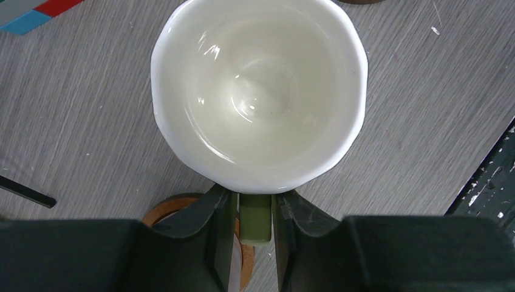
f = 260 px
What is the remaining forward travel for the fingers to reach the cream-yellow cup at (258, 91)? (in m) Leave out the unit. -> 0.008
